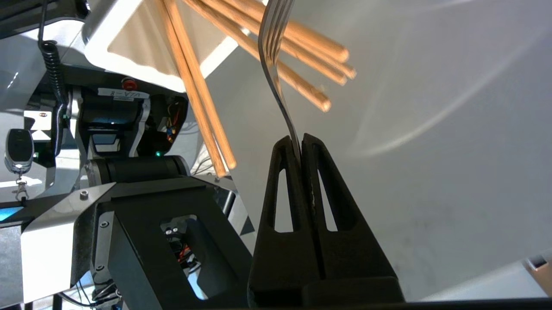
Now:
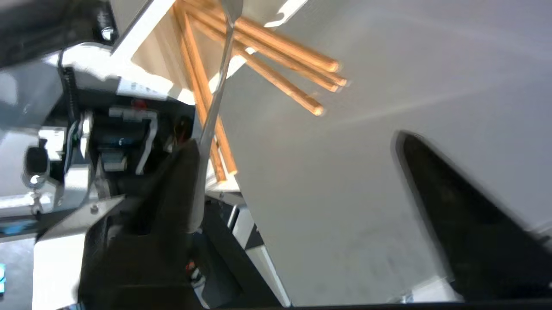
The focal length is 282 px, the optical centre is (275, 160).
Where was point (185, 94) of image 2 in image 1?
[173, 82]
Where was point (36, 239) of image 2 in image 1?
[22, 228]
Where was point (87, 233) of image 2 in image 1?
[76, 220]
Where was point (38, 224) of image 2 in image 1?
[24, 211]
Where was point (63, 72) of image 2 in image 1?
[44, 50]
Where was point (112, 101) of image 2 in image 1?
[100, 81]
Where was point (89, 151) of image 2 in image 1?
[79, 132]
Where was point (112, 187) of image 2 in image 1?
[103, 171]
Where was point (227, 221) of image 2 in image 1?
[223, 206]
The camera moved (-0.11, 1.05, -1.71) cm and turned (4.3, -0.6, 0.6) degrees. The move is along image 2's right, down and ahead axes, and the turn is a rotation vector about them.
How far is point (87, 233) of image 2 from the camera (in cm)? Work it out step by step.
Same point in image 1: (76, 220)
Lens distortion: small
Without the rotation = (76, 220) rotated by (-4.3, 0.6, -0.6) degrees = (77, 244)
Disparity in y = 244 − 233 = 11 px
Pixels from centre = 244 − 160 = 84 px
Depth = (focal length × move down − pixels from centre × move ahead) / disparity = (282 × 1.05 − 84 × (-1.71)) / 11 = (296.1 − (-143.64)) / 11 = 439.74 / 11 = 40.0 cm
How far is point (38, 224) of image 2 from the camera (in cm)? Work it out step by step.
Same point in image 1: (24, 211)
Lens distortion: small
Without the rotation = (24, 211) rotated by (-4.3, 0.6, -0.6) degrees = (26, 235)
Disparity in x = 26 − 38 = -12 px
Pixels from centre = 26 − 275 = -249 px
Depth = (focal length × move right − pixels from centre × move ahead) / disparity = (282 × (-0.11) − (-249) × (-1.71)) / (-12) = (-31.02 − 425.79) / (-12) = -456.81 / (-12) = 38.1 cm
